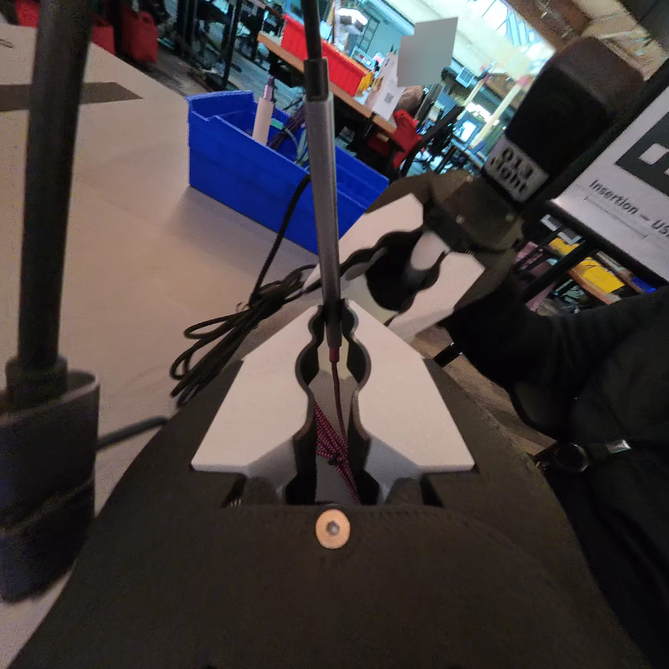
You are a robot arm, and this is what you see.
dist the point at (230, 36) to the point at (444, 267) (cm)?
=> I get 396.0 cm.
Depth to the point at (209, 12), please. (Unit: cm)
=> Depth: 313.7 cm.
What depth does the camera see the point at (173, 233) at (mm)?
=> I'd estimate 324 mm.
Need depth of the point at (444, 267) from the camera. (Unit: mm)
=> Looks like 182 mm.
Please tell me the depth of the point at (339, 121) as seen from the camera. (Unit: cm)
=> About 172.2 cm from the camera.
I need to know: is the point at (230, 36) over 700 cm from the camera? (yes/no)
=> no
